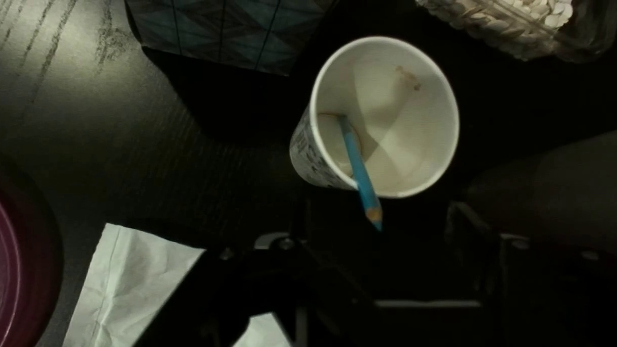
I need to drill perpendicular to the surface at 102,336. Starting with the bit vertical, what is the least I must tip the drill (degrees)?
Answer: 22°.
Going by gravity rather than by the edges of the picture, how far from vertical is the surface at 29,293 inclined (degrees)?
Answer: 19°.
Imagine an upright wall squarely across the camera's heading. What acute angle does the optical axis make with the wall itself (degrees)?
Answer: 17°.
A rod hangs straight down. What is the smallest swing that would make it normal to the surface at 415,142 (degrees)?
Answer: 85°.
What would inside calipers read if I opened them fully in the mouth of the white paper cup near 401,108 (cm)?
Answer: 8.1cm.
